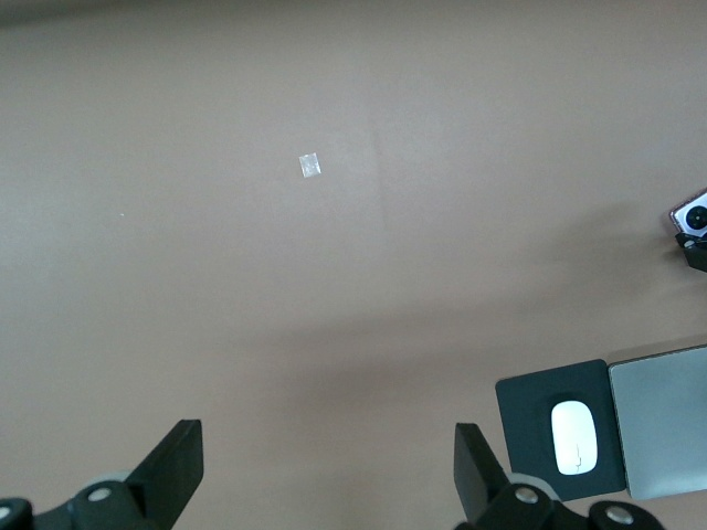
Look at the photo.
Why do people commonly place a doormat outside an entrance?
People place a doormat there so that visitors may wipe dirt and moisture from their shoes before entering.
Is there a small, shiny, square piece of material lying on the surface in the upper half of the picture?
Yes, a small, shiny, square piece lies there.
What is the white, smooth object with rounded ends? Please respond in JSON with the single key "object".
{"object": "computer mouse"}
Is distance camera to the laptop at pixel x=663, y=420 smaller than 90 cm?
Yes
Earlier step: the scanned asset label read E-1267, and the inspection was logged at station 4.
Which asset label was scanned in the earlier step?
The scanned asset label was E-1267.
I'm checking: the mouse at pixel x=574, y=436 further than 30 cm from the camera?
Yes
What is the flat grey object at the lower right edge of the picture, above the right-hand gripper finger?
A closed laptop.
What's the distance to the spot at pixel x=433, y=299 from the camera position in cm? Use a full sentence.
The distance from the camera to the spot at pixel x=433, y=299 is 61.4 cm.
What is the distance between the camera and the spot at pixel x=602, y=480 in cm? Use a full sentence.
In camera coordinates, the spot at pixel x=602, y=480 has a depth of 63.3 cm.
